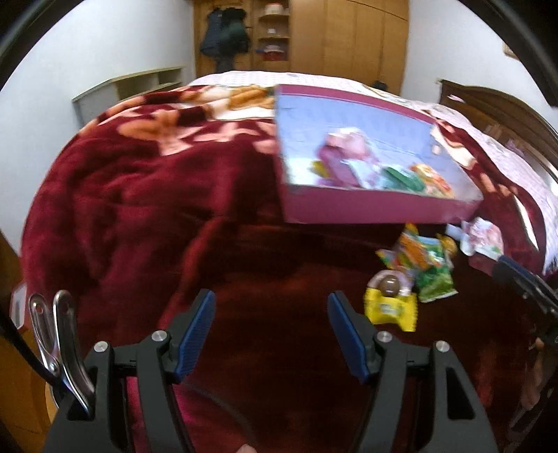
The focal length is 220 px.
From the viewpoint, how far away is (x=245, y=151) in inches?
9.97

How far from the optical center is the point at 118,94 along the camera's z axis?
0.808m

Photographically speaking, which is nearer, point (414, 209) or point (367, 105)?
point (414, 209)

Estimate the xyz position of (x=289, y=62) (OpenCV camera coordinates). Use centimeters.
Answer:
(24.8, -222.7, 201.7)

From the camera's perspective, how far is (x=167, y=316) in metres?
0.146

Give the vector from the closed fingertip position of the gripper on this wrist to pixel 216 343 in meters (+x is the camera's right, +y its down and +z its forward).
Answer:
(-0.036, 0.037, 0.001)

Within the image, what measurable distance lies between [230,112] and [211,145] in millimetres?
251

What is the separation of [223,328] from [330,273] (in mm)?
100

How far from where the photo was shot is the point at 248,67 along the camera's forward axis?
2.357 metres

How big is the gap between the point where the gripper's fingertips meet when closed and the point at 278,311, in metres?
0.031

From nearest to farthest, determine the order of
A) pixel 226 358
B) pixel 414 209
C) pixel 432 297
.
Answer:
1. pixel 226 358
2. pixel 432 297
3. pixel 414 209

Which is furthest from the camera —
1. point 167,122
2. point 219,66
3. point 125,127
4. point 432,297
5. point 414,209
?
point 219,66

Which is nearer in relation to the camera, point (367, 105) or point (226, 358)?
point (226, 358)

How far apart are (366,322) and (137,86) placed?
1768 millimetres

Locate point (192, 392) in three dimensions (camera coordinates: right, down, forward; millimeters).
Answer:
(-52, 103, 110)

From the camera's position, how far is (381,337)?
0.232 feet

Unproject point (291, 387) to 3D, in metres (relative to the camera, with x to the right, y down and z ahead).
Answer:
(0.014, 0.096, 0.113)

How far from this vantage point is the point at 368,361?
0.209 ft

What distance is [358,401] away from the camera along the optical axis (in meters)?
0.104

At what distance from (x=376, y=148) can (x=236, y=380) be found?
0.365 m

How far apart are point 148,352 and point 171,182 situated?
7.28 inches

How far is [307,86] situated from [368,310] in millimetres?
266

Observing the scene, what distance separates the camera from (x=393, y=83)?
77.06 inches

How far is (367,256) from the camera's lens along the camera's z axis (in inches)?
7.57

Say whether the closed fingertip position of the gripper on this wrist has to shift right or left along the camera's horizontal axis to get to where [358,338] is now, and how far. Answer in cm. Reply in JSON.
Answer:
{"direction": "right", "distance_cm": 3.6}

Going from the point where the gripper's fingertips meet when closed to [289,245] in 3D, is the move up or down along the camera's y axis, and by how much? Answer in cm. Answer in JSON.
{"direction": "up", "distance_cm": 2.9}
